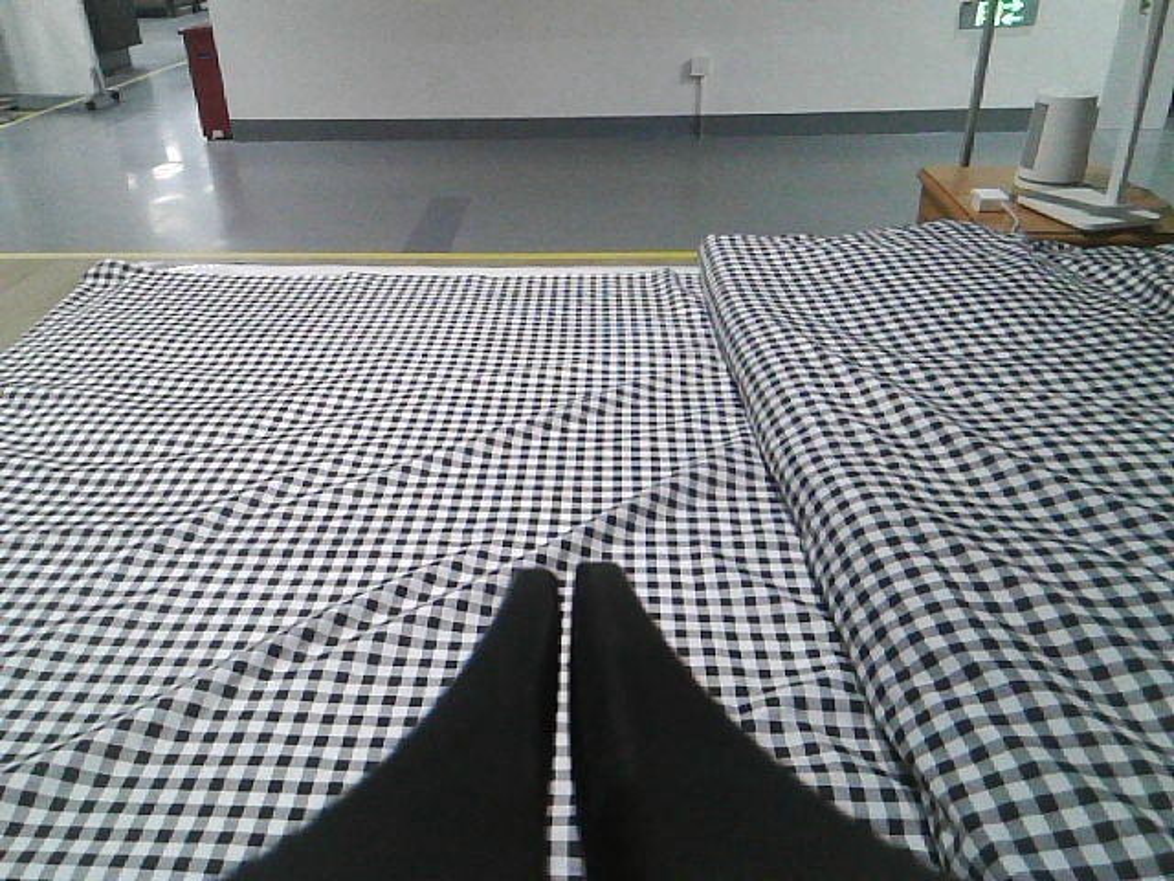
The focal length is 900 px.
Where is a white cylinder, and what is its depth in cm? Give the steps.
Location: (1061, 127)
Edge pixels: (1049, 184), (1068, 91)
Apparent size = sqrt((1068 - 1049)^2 + (184 - 91)^2) = 95 px
Actual size ≈ 18.3 cm
Depth = focal length * actual size / apparent size = 900 * 18.3 / 95 = 173.4 cm
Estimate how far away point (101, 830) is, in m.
0.605
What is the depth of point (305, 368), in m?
1.232
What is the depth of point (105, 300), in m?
1.471
